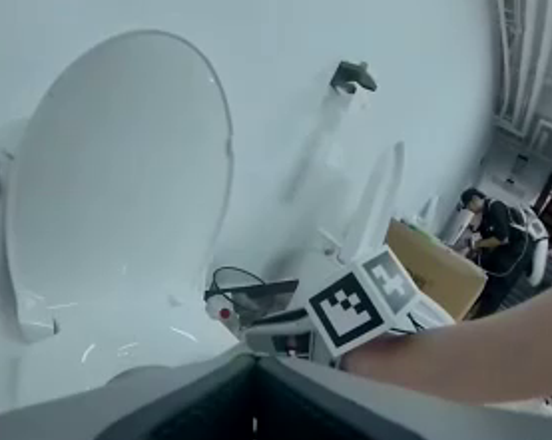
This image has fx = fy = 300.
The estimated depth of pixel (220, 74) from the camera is 716 millimeters.
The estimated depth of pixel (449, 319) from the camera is 1171 millimeters.
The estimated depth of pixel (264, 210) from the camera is 1137 millimeters.
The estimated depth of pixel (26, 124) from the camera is 268 millimeters.
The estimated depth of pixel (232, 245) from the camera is 1116 millimeters.
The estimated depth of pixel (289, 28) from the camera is 787 millimeters.
